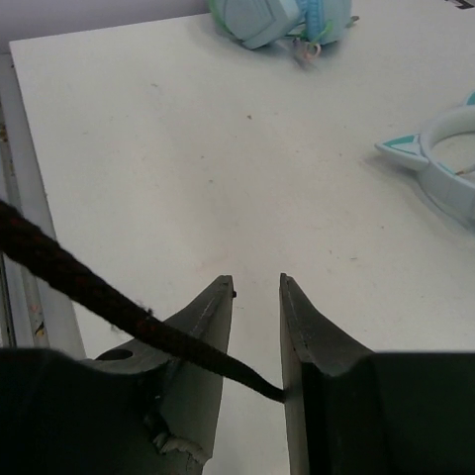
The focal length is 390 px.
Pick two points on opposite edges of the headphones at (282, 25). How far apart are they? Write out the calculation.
Physical size ≈ 16.5 cm
Edges: (220, 25), (350, 25)
Apparent size = 350 − 220 = 130 px
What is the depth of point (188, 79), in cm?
44.8
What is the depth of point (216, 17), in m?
0.49
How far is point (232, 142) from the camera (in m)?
0.38
